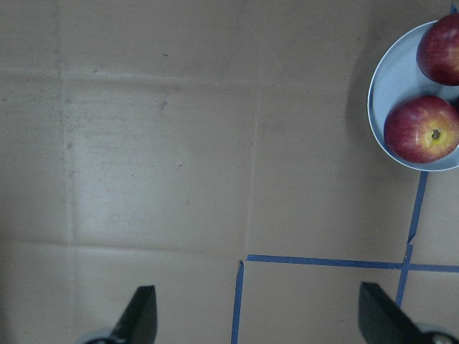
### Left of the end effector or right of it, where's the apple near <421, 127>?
right

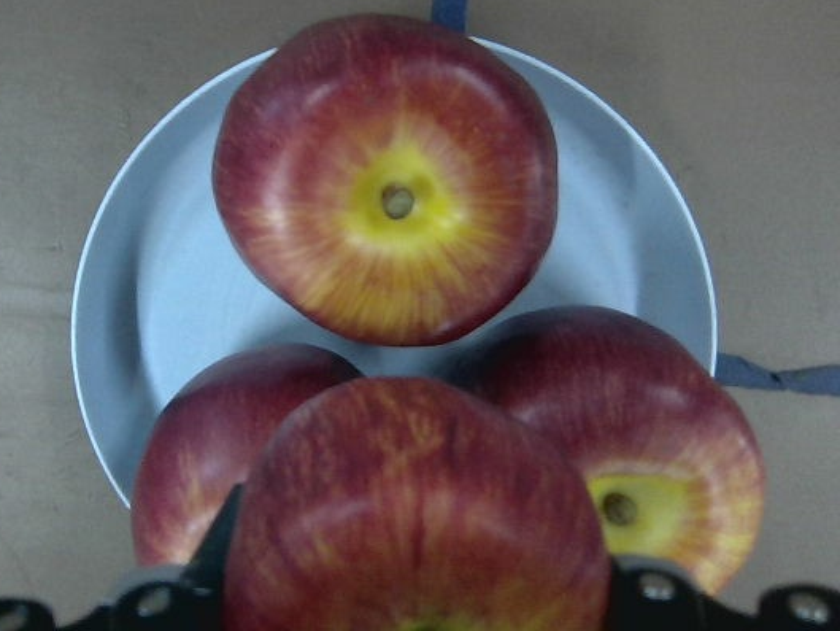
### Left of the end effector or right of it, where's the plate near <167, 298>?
left

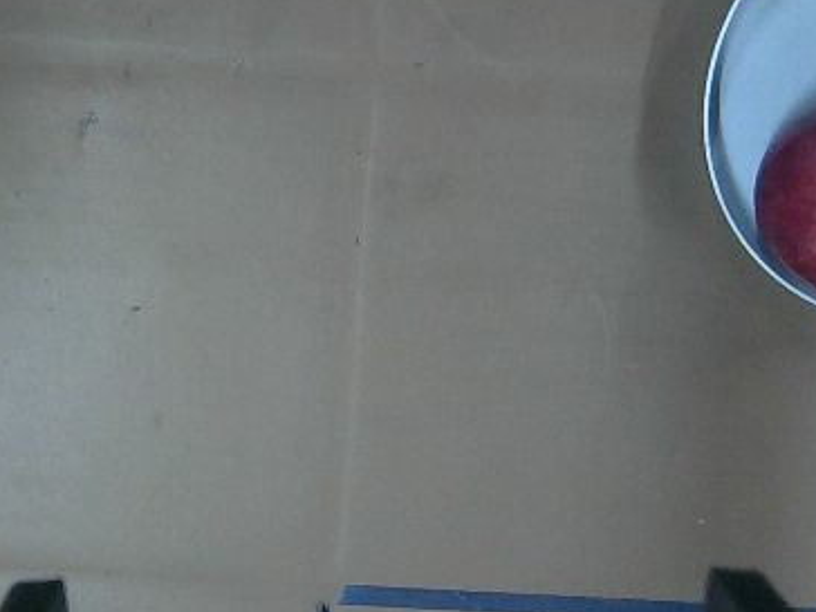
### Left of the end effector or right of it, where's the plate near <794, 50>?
right

